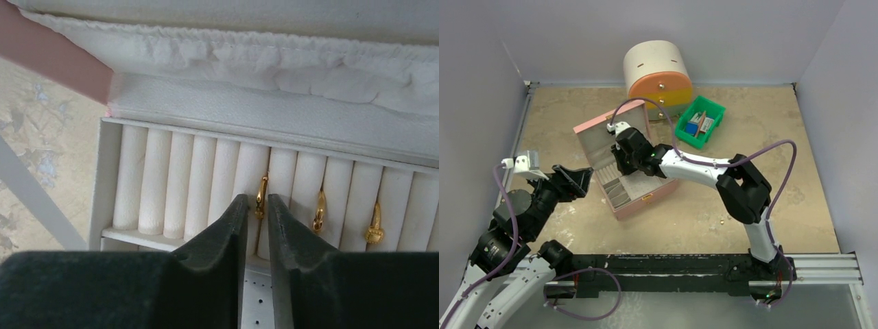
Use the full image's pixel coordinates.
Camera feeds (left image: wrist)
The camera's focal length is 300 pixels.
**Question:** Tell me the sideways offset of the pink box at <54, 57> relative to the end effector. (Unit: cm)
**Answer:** Left: 7.9 centimetres.

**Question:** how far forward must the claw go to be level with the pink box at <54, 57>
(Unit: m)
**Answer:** 0.025 metres.

